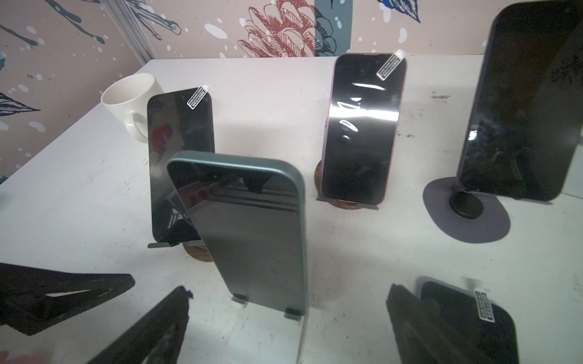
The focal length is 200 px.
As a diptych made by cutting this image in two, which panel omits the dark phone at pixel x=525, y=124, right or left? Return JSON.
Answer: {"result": "left"}
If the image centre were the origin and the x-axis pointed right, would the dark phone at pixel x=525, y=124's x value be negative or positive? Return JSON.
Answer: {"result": "positive"}
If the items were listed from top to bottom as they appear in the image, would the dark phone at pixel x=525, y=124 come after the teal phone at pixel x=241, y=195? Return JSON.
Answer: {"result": "no"}
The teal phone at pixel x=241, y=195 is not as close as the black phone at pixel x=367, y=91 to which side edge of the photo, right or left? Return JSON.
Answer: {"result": "right"}
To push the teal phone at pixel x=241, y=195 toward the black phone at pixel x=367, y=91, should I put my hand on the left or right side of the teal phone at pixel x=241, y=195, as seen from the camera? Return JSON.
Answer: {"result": "left"}
